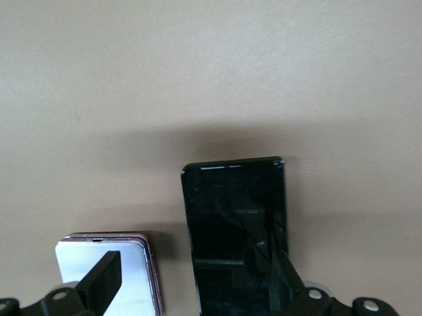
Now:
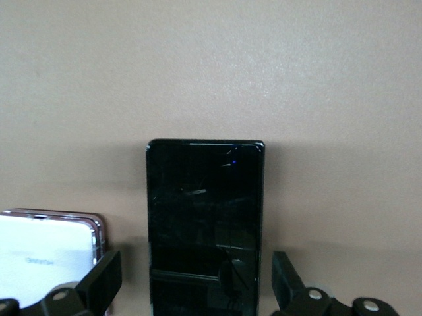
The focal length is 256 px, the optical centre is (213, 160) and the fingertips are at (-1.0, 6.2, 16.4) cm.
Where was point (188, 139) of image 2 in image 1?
[217, 162]
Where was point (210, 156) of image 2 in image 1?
[237, 176]
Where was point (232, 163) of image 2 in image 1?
[256, 181]
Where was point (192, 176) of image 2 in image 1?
[223, 195]
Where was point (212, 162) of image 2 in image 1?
[239, 181]
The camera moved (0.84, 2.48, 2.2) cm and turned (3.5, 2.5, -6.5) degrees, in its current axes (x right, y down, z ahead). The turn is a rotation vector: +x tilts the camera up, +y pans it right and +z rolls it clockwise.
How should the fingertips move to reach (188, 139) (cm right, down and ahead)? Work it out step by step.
In image 1: (217, 162)
Lens distortion: small
Without the rotation = (217, 162) rotated by (-3.5, -2.5, 6.5) degrees = (205, 177)
Shift in y = 177 − 139 = 38 px
Pixels from centre = 177 − 160 = 17 px
Depth = (focal length × move down − pixels from centre × move ahead) ÷ shift = (256 × 2.48 − 17 × 2.2) ÷ 38 = (634.88 − 37.4) ÷ 38 = 597.48 ÷ 38 = 15.7 cm
Right of the camera = (x − centre x) × depth ÷ focal length = (188 − 213) × 15.7 ÷ 256 = -1.5 cm
Down from the camera = (y − centre y) × depth ÷ focal length = (139 − 160) × 15.7 ÷ 256 = -1.3 cm
From the fingertips = (right, down, depth) − fingertips = (-1.5, -1.3, 15.7) − (-1.0, 6.2, 16.4) = (-0.5, -7.5, -0.7) cm
Between the fingers? no
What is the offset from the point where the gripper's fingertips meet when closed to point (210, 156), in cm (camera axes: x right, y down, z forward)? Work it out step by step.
In image 1: (237, 176)
Lens distortion: small
Without the rotation = (237, 176) rotated by (-3.5, -2.5, 6.5) degrees = (223, 194)
Shift in y = 194 − 156 = 38 px
Pixels from centre = 194 − 160 = 34 px
Depth = (focal length × move down − pixels from centre × move ahead) ÷ shift = (256 × 2.48 − 34 × 2.2) ÷ 38 = (634.88 − 74.8) ÷ 38 = 560.08 ÷ 38 = 14.7 cm
Right of the camera = (x − centre x) × depth ÷ focal length = (210 − 213) × 14.7 ÷ 256 = -0.2 cm
Down from the camera = (y − centre y) × depth ÷ focal length = (156 − 160) × 14.7 ÷ 256 = -0.2 cm
From the fingertips = (right, down, depth) − fingertips = (-0.2, -0.2, 14.7) − (-1.0, 6.2, 16.4) = (0.8, -6.4, -1.7) cm
Between the fingers? no
